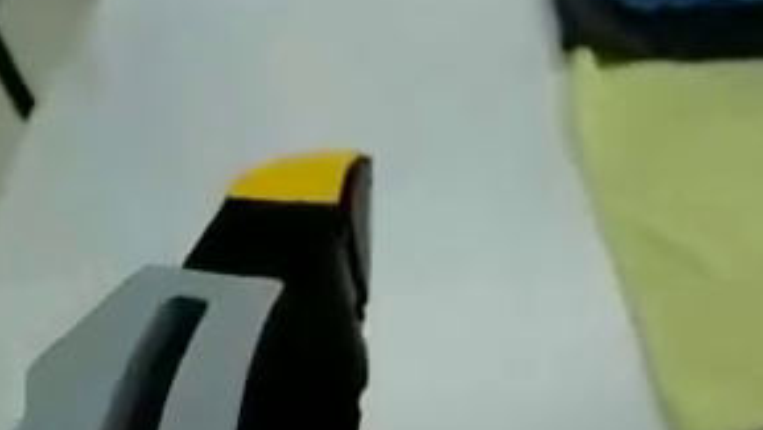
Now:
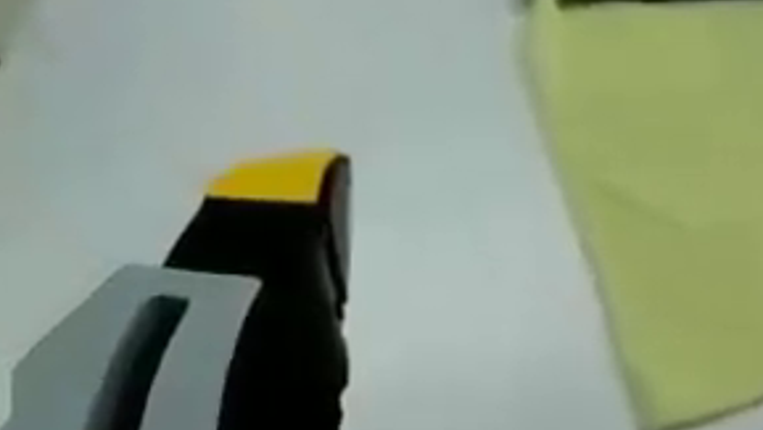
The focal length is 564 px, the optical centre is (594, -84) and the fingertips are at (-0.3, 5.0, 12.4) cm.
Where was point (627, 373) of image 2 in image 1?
[661, 398]
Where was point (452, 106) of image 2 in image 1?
[495, 156]
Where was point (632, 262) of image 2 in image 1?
[666, 300]
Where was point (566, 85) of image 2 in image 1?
[606, 140]
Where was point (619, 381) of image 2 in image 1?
[653, 405]
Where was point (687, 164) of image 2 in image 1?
[718, 213]
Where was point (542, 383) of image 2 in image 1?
[579, 407]
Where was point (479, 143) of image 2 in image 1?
[520, 191]
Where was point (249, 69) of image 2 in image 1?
[293, 115]
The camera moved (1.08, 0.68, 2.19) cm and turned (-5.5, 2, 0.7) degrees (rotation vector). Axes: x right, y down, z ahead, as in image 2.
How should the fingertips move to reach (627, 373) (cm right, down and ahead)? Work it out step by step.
Match in image 1: (661, 398)
Lens distortion: too large to triangulate
Depth by eye ≈ 15.6 cm
Right of the camera ≈ 1.2 cm
Down from the camera ≈ 16.9 cm
From the fingertips = (right, down, depth) - fingertips = (1.2, 16.9, 15.6) - (-0.3, 5.0, 12.4) = (1.5, 11.9, 3.2) cm
Is that point where the fingertips would close? no
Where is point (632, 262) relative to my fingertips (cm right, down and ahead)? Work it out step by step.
Match in image 1: (666, 300)
Lens distortion: too large to triangulate
Depth by eye ≈ 19.8 cm
Right of the camera ≈ 1.5 cm
Down from the camera ≈ 14.1 cm
From the fingertips = (right, down, depth) - fingertips = (1.5, 14.1, 19.8) - (-0.3, 5.0, 12.4) = (1.8, 9.1, 7.4) cm
Is that point where the fingertips would close? no
